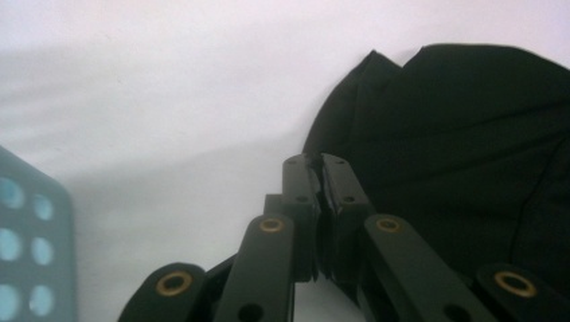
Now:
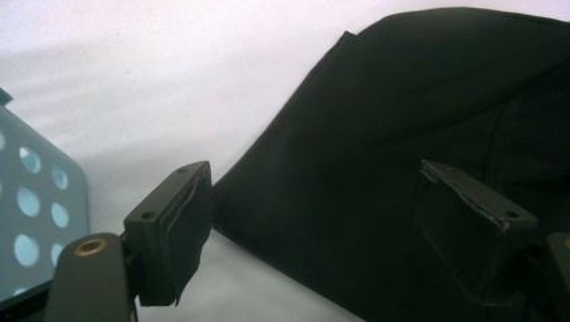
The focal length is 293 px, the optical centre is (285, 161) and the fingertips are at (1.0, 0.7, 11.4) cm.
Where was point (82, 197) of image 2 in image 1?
[67, 224]
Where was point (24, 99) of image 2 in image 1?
[3, 108]
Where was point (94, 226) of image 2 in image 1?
[79, 254]
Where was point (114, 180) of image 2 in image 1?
[104, 203]
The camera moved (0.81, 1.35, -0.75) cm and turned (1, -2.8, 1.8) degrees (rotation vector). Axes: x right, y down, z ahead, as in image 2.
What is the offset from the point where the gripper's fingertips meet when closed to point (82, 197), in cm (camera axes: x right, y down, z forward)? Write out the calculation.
Same point in image 1: (67, 224)
Lens distortion: small
With the camera's turn undone = (67, 224) rotated by (-1, 2.8, -1.8) degrees = (90, 234)
Parallax in y = 234 - 197 = 37 px
Pixels from centre = 234 - 161 = 73 px
Depth = (focal length * move down - pixels from centre * move ahead) / parallax = (293 * 1.35 - 73 * (-0.75)) / 37 = (395.55 - (-54.75)) / 37 = 450.3 / 37 = 12.2 cm
Right of the camera = (x - centre x) * depth / focal length = (82 - 285) * 12.2 / 293 = -8.5 cm
Down from the camera = (y - centre y) * depth / focal length = (197 - 161) * 12.2 / 293 = 1.5 cm
From the fingertips = (right, down, depth) - fingertips = (-8.5, 1.5, 12.2) - (1.0, 0.7, 11.4) = (-9.5, 0.8, 0.8) cm
Would closing now pinch that exact spot? no
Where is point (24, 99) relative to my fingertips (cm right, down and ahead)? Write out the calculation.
Same point in image 1: (3, 108)
Lens distortion: small
With the camera's turn undone = (3, 108) rotated by (-1, 2.8, -1.8) degrees = (29, 124)
Parallax in y = 124 - 99 = 25 px
Pixels from centre = 124 - 161 = -37 px
Depth = (focal length * move down - pixels from centre * move ahead) / parallax = (293 * 1.35 - (-37) * (-0.75)) / 25 = (395.55 - 27.75) / 25 = 367.8 / 25 = 14.7 cm
Right of the camera = (x - centre x) * depth / focal length = (24 - 285) * 14.7 / 293 = -13.1 cm
Down from the camera = (y - centre y) * depth / focal length = (99 - 161) * 14.7 / 293 = -3.1 cm
From the fingertips = (right, down, depth) - fingertips = (-13.1, -3.1, 14.7) - (1.0, 0.7, 11.4) = (-14.1, -3.8, 3.3) cm
Would closing now pinch that exact spot? no
